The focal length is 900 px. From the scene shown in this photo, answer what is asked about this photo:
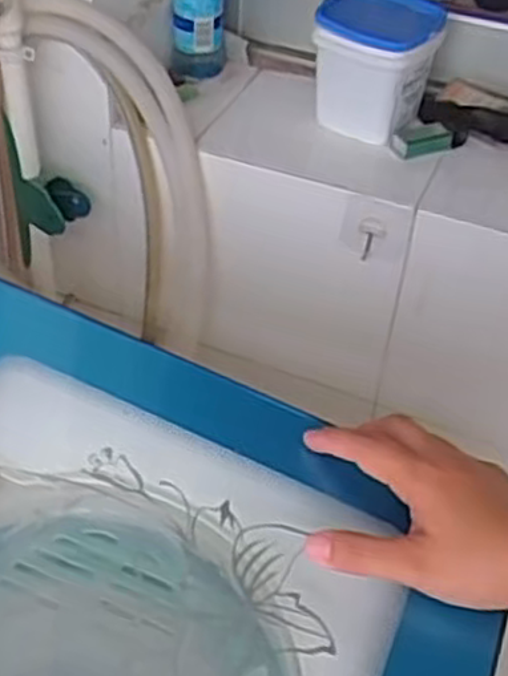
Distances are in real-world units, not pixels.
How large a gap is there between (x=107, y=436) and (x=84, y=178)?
14.39 inches

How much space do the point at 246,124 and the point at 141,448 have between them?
0.389 m

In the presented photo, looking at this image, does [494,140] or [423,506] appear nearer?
[423,506]

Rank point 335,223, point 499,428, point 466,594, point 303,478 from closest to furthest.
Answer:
point 466,594 → point 303,478 → point 335,223 → point 499,428

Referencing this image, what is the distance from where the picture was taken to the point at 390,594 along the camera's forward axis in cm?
48.0

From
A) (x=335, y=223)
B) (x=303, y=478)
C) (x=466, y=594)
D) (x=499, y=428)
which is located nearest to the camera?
(x=466, y=594)

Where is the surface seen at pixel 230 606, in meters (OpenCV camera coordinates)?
(-0.014, 0.153, 0.518)

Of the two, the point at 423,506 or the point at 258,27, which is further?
the point at 258,27

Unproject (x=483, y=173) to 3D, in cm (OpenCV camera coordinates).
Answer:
(20.4, -14.8, 80.8)

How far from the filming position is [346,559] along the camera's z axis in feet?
1.541

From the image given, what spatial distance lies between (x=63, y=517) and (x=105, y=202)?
379 mm

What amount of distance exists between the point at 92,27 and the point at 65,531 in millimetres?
406

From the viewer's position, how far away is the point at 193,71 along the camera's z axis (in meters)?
0.858

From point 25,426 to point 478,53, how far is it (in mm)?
523

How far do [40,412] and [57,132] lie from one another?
0.357 m

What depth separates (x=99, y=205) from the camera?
84.8 cm

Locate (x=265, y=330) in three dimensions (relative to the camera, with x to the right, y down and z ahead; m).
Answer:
(0.011, -0.008, 0.864)

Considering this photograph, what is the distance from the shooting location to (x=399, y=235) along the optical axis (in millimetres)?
741

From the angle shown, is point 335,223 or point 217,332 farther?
point 217,332

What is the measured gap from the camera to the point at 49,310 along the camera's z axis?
57.9 centimetres

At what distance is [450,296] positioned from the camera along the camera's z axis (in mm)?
766

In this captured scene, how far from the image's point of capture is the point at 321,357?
0.860 meters

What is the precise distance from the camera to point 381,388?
0.858 m
